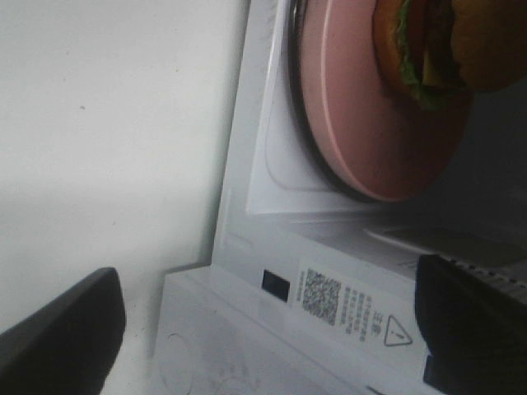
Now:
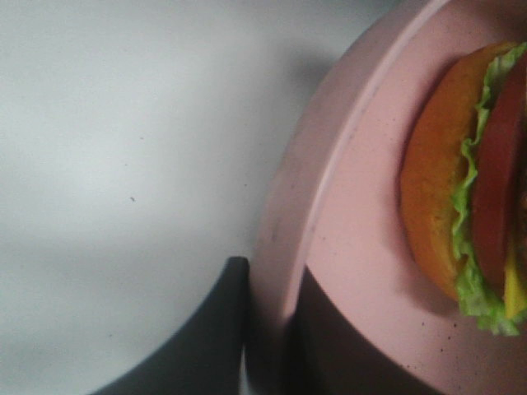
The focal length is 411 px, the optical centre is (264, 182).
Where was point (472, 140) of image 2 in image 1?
out of view
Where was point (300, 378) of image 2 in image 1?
on the gripper
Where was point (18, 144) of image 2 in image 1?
out of view
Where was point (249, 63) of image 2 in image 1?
out of view
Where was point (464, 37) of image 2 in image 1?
out of view
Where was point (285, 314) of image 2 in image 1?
moved
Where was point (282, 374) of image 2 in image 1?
moved
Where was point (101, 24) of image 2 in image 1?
out of view
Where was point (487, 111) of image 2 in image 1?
out of view
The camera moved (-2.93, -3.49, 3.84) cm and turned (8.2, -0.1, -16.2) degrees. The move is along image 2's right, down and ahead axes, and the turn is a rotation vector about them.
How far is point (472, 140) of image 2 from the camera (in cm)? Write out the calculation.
Same point in image 1: out of view, so can't triangulate
Depth ≈ 13.6 cm
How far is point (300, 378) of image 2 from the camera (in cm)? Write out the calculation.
Same point in image 1: it moves with the camera, so can't triangulate
Depth ≈ 8.3 cm
